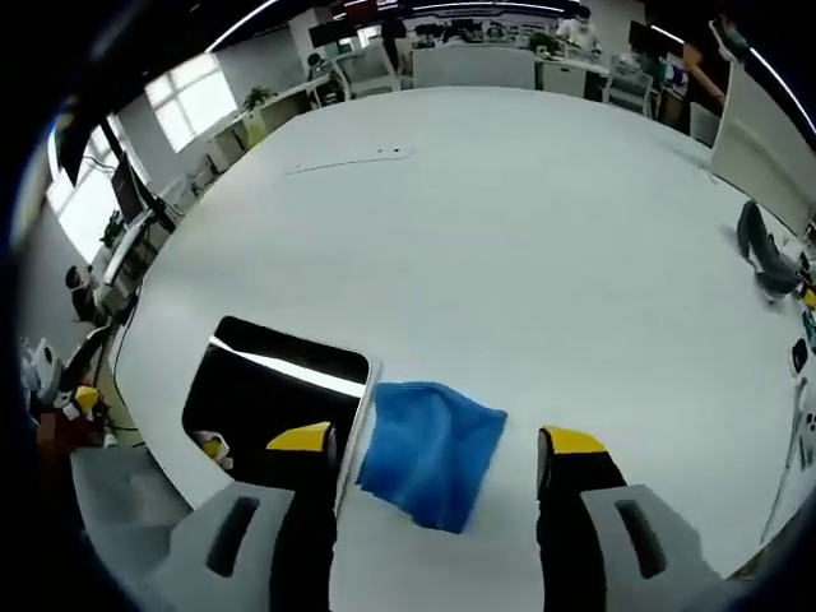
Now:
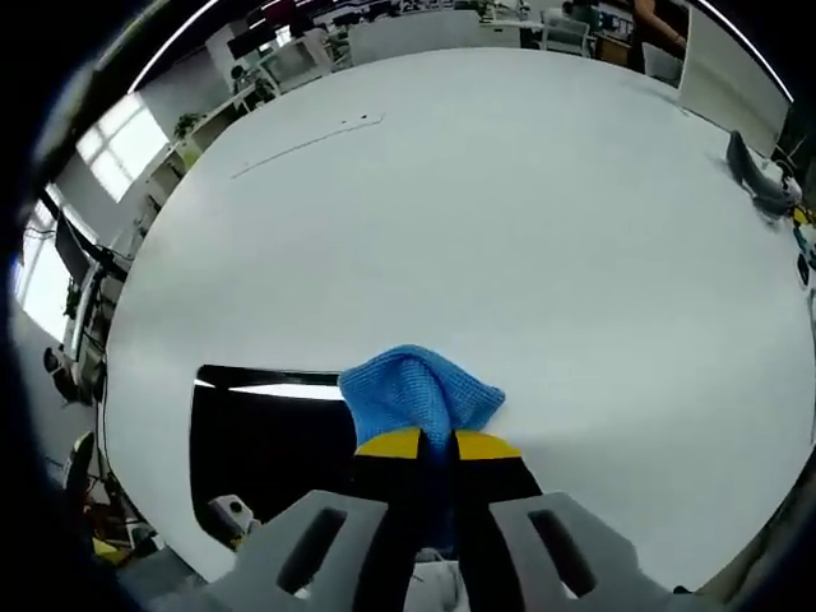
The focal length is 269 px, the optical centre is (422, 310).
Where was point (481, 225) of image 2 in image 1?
[437, 258]
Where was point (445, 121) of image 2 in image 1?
[455, 166]
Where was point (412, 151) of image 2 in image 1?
[417, 189]
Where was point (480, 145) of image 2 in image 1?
[470, 193]
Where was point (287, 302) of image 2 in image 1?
[297, 283]
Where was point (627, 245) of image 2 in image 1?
[558, 294]
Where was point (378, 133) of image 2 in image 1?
[400, 167]
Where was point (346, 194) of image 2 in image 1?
[358, 215]
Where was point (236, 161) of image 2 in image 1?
[291, 159]
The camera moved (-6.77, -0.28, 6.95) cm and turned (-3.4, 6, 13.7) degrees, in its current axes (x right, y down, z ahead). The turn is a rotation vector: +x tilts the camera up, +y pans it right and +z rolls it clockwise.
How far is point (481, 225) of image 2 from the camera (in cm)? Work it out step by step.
Match in image 1: (437, 258)
Lens distortion: small
With the camera's turn undone = (437, 258) rotated by (3.4, -6, -13.7) degrees = (394, 243)
Shift in x = 394 - 481 = -87 px
Pixels from centre = 394 - 422 = -28 px
Depth = (focal length * move right - pixels from centre * move ahead) / shift = (269 * (-6.77) - (-28) * 6.95) / (-87) = (-1821.13 - (-194.6)) / (-87) = -1626.53 / (-87) = 18.7 cm
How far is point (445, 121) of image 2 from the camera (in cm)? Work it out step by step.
Match in image 1: (455, 166)
Lens distortion: too large to triangulate
Depth by eye: about 26.0 cm
